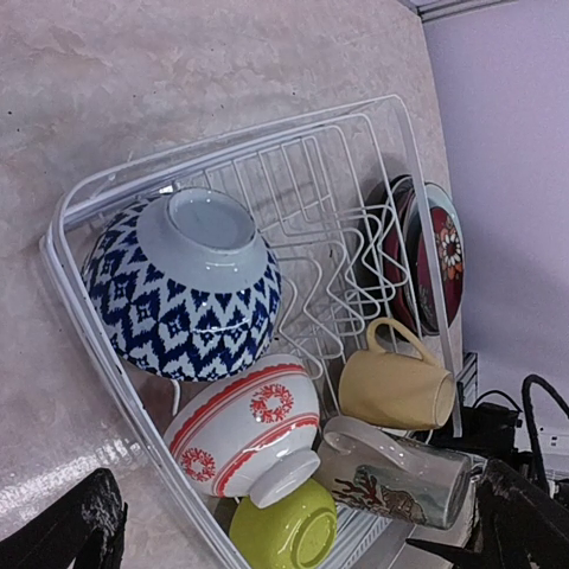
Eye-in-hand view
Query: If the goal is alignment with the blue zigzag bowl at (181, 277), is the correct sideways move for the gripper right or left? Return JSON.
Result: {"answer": "left"}
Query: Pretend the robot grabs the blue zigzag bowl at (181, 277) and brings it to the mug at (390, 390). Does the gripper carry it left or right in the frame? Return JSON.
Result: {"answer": "right"}
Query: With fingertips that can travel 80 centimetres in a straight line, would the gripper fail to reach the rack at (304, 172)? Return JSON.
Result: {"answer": false}
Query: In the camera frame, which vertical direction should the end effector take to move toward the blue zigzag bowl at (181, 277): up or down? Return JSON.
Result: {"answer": "up"}
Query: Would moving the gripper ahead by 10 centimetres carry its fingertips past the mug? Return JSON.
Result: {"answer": false}
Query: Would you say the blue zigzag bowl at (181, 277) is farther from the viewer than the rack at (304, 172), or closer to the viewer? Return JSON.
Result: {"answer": "closer"}
